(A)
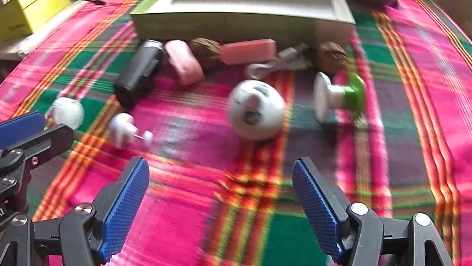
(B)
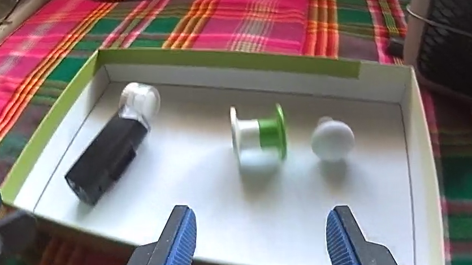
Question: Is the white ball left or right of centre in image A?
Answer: left

